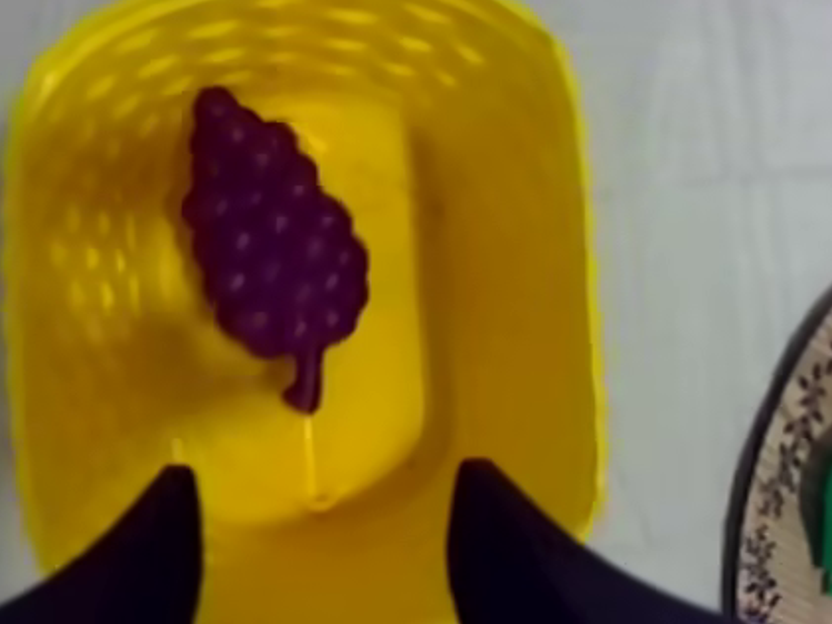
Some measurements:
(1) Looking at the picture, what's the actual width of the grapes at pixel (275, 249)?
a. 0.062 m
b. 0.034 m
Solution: a
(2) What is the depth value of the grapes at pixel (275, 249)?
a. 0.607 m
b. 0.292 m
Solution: b
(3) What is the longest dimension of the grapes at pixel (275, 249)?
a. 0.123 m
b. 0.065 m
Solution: a
